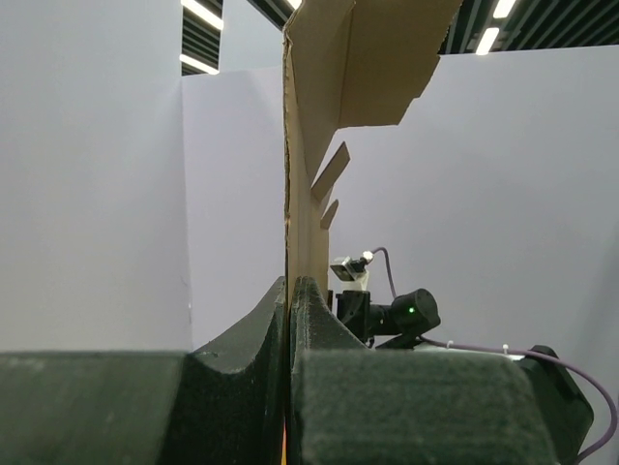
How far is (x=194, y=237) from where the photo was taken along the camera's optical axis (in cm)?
102.7

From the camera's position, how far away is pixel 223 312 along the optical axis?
1.039 m

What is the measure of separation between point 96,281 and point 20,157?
270 millimetres

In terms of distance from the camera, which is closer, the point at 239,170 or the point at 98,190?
the point at 98,190

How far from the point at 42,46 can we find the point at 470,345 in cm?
101.9

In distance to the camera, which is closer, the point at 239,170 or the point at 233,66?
the point at 239,170

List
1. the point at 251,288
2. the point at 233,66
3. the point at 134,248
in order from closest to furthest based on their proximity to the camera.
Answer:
the point at 134,248 → the point at 251,288 → the point at 233,66

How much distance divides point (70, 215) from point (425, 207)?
0.716 meters

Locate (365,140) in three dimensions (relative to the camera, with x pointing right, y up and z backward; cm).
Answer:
(11.7, 21.7, -85.3)

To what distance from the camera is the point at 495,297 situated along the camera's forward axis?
2.717 feet

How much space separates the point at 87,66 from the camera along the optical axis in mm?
717

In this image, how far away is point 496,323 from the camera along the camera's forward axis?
836mm

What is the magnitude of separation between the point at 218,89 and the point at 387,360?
1.011 metres

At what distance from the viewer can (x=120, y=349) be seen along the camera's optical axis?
0.836 m

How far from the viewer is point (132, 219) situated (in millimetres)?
845

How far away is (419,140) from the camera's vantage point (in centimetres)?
82.1

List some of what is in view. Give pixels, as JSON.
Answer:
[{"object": "dark ceiling", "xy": [469, 24]}]

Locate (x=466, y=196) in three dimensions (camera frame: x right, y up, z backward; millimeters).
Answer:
(330, 89, -812)
